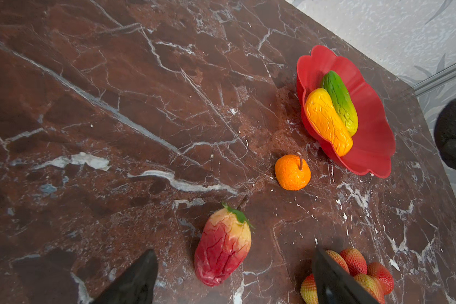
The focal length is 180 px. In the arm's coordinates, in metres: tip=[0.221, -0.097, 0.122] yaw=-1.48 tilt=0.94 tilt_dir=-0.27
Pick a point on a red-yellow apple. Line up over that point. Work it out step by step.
Red-yellow apple: pixel (222, 244)
Going straight down, the gripper lands at: (183, 248)
Gap right in the image ≈ 0.026 m
Gap up in the image ≈ 0.005 m
Image right, in the arm's axes = (cos(yaw), sin(yaw)) = (cos(-1.48), sin(-1.48)) = (0.091, -0.996)
Image up, in the arm's axes = (-sin(yaw), cos(yaw)) = (0.996, 0.091)
Move = gap right · image right + gap up · image up = 0.026 · (0.091, -0.996) + 0.005 · (0.996, 0.091) = (0.007, -0.025) m
Goal = tip + move = (0.221, -0.097) + (0.007, -0.025) = (0.228, -0.122) m
Length of the move = √(0.007² + (-0.025)²) = 0.026 m
Lined up to begin with (within 0.02 m)? 0.026 ≥ 0.02, so no
